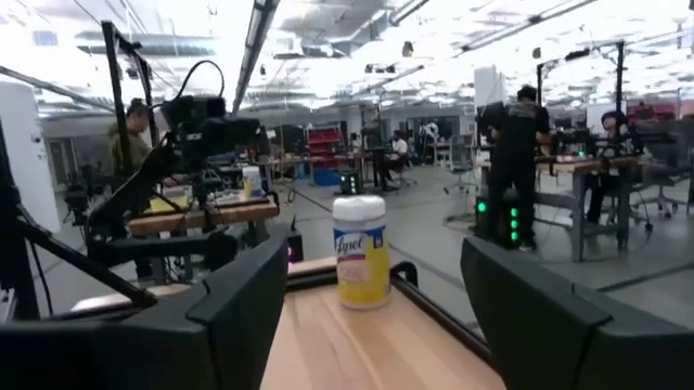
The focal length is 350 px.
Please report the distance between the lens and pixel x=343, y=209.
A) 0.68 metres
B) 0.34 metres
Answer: A
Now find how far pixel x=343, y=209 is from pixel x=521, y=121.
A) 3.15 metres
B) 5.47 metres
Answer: A
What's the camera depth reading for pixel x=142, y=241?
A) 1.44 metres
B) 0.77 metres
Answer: B
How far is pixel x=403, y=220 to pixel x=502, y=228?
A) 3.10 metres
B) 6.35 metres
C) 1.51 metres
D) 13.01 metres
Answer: C
